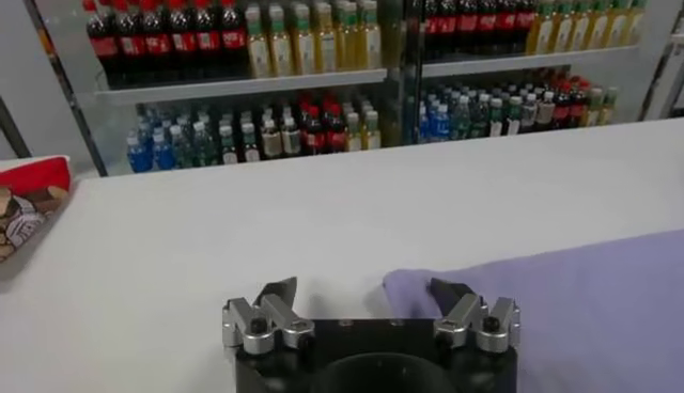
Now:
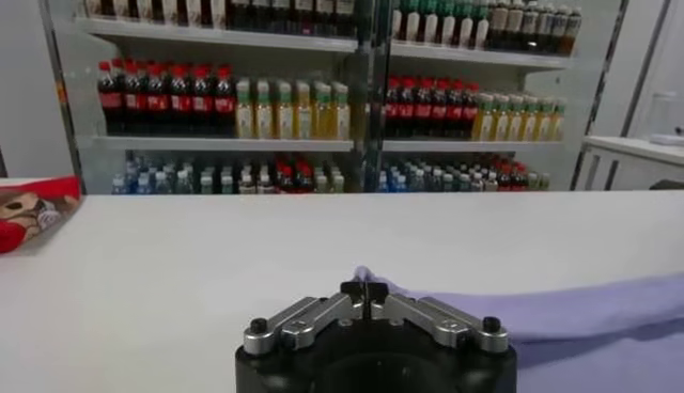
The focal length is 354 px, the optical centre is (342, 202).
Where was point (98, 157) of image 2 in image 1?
[106, 115]
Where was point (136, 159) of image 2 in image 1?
[147, 112]
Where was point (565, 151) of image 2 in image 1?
[641, 56]
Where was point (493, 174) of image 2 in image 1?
[549, 94]
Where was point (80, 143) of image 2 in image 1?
[82, 102]
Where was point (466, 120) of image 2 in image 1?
[520, 29]
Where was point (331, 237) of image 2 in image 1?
[405, 221]
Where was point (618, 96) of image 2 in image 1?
out of view
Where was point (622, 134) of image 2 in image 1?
out of view
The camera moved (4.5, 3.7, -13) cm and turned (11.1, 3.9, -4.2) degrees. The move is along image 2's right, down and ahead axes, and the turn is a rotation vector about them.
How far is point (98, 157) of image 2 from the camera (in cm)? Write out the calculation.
In image 1: (106, 115)
Lens distortion: small
Without the rotation = (106, 115) rotated by (-11.1, -3.9, 4.2) degrees = (83, 165)
Shift in x = 83 - 98 = -15 px
Pixels from centre = 83 - 342 = -259 px
Depth = (focal length * move right - pixels from centre * move ahead) / shift = (354 * 4.5 - (-259) * (-13)) / (-15) = (1593 - 3367) / (-15) = -1774 / (-15) = 118.3 cm
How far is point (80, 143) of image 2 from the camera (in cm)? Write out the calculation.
In image 1: (82, 102)
Lens distortion: small
Without the rotation = (82, 102) rotated by (-11.1, -3.9, 4.2) degrees = (61, 150)
Shift in x = 61 - 80 = -19 px
Pixels from centre = 61 - 342 = -281 px
Depth = (focal length * move right - pixels from centre * move ahead) / shift = (354 * 4.5 - (-281) * (-13)) / (-19) = (1593 - 3653) / (-19) = -2060 / (-19) = 108.4 cm
